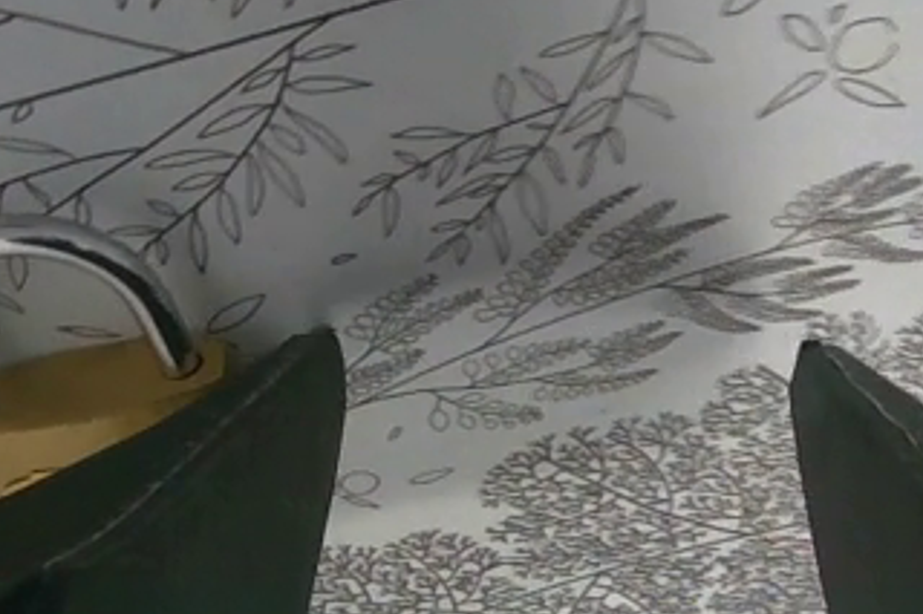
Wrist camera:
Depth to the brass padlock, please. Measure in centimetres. 13.6
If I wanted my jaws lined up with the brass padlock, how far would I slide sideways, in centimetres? 6.7 to the left
